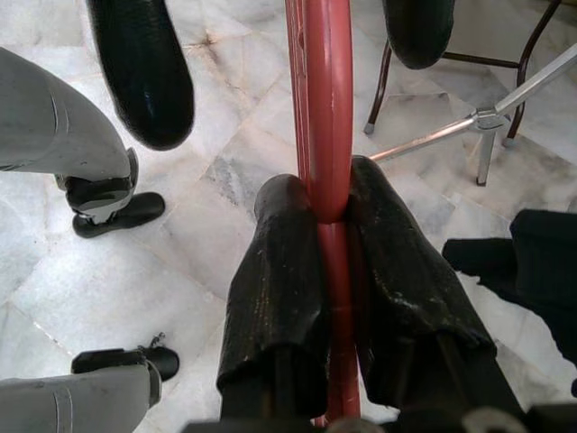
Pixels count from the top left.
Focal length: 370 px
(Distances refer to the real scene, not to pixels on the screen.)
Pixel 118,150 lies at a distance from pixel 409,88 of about 91 cm.
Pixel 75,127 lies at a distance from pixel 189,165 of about 56 cm.
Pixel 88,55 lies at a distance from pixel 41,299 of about 59 cm.
